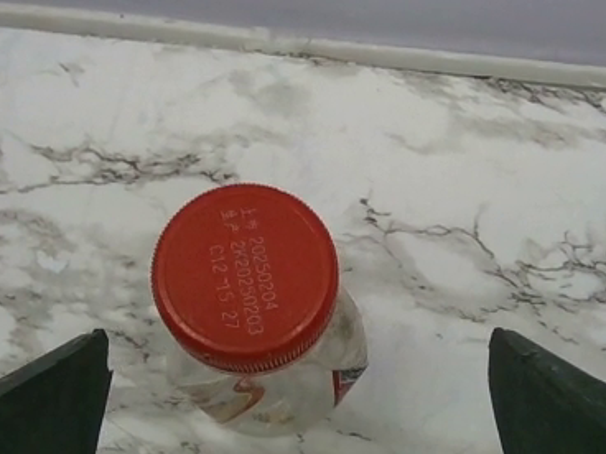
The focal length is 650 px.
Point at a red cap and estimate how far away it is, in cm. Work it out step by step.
Position in the image: (244, 264)
Opposite edges: (245, 185), (245, 374)
Size in the image = 374 - 185 = 189 px
True size ≈ 4.0 cm
Distance = focal length * true size / size in the image = 650 * 4.0 / 189 = 13.8 cm
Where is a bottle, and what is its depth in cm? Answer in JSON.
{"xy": [259, 316], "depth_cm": 13.0}
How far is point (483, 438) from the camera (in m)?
0.262
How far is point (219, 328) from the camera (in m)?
0.129
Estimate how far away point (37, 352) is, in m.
0.277
